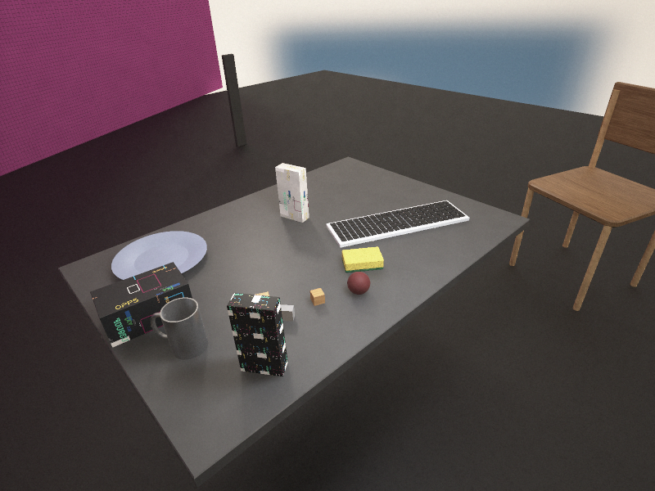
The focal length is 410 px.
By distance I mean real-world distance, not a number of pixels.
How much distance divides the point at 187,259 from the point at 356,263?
0.481 metres

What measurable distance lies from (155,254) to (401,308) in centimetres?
72.5

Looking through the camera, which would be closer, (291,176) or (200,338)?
(200,338)

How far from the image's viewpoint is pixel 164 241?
124.9 centimetres

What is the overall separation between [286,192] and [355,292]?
1.516ft

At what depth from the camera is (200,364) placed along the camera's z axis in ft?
2.795

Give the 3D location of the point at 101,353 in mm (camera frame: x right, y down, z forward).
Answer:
(-938, 448, 1714)

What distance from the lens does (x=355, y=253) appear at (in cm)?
112.1

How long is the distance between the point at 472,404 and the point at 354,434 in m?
0.430

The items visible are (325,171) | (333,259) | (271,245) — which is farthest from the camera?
(325,171)

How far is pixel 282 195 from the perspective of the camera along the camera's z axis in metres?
1.321

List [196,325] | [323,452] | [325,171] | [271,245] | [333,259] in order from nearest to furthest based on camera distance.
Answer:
[196,325] < [333,259] < [271,245] < [323,452] < [325,171]

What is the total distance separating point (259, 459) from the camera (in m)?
1.310

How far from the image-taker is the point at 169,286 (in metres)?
0.936

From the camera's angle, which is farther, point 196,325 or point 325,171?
point 325,171

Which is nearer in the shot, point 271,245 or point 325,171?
point 271,245

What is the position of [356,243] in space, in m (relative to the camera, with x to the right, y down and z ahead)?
(0.085, -0.006, 1.210)

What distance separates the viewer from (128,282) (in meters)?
0.952

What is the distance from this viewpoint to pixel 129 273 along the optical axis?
1.111 m

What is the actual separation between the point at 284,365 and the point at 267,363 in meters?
0.038

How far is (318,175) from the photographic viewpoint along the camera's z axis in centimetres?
164.9

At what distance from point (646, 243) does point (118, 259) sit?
2575 millimetres

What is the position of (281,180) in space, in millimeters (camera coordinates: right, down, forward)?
(-145, -204, 1292)
